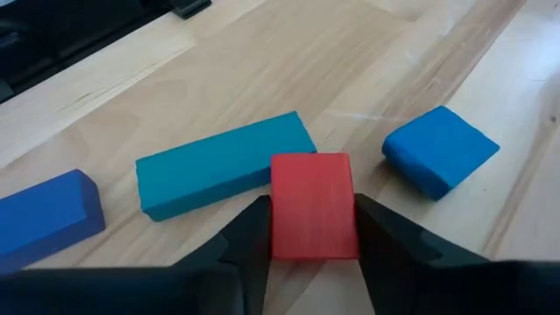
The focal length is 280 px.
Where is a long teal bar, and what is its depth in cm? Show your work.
Position in the image: (223, 173)
Opposite edges: (138, 193), (310, 138)
Span in pixels = sqrt((310 - 138)^2 + (193 - 138)^2) = 181 px
Real span ≈ 7.2 cm
Depth = focal length * real span / span in pixels = 280 * 7.2 / 181 = 11.1 cm
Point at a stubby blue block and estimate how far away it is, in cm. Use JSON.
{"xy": [439, 149], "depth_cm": 10.9}
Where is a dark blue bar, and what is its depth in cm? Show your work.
Position in the image: (44, 214)
Opposite edges: (31, 187), (57, 251)
Span in pixels = sqrt((57 - 31)^2 + (251 - 187)^2) = 69 px
Real span ≈ 2.7 cm
Depth = focal length * real span / span in pixels = 280 * 2.7 / 69 = 11.0 cm
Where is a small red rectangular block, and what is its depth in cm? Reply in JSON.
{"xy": [312, 206], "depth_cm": 9.9}
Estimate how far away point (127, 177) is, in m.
0.13
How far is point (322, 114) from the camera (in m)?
0.15
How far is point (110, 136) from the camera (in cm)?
14.1
